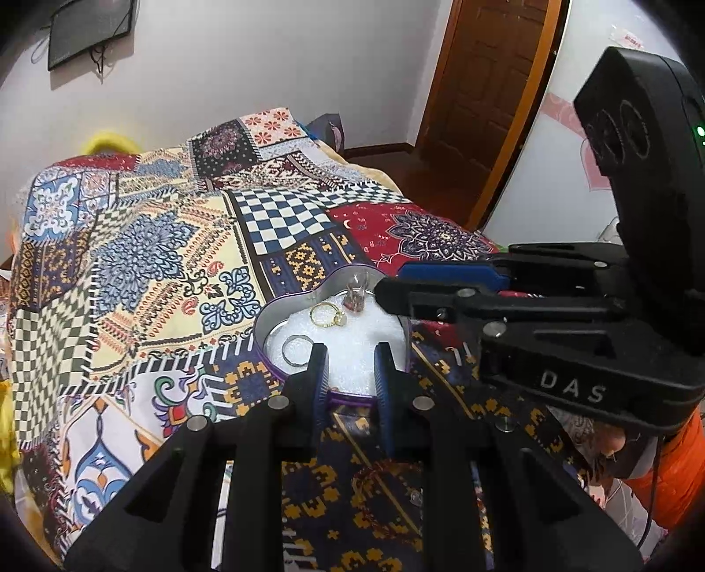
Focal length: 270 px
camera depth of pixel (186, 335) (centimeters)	17
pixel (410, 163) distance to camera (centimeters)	192
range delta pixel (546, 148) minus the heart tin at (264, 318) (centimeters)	59
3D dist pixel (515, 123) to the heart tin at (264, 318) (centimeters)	112
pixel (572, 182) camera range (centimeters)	71
